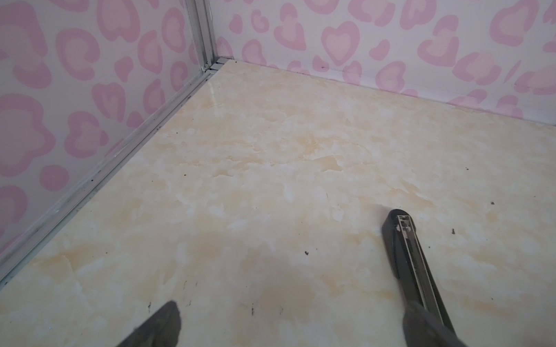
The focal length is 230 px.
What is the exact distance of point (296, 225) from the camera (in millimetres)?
268

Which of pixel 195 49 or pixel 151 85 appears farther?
pixel 195 49

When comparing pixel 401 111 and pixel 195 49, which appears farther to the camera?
pixel 195 49

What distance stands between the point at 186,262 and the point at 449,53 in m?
0.52

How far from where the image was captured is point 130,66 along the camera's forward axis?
40.6 cm

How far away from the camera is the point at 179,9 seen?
1.551 feet

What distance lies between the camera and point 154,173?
31.6 centimetres

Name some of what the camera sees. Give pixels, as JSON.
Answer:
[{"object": "metal rail", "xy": [110, 163]}]

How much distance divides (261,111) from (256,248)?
235 millimetres

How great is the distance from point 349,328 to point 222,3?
1.865 ft

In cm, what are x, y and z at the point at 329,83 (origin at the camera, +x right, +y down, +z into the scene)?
(10.5, -16.8, 46.9)

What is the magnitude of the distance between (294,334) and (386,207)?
6.87 inches

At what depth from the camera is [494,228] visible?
0.26m

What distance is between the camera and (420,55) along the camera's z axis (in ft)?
1.40

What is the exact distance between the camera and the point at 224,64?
0.51m

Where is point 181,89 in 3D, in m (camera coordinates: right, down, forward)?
(-0.208, -0.170, 0.523)

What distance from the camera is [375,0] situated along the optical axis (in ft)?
1.31

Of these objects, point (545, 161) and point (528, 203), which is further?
point (545, 161)
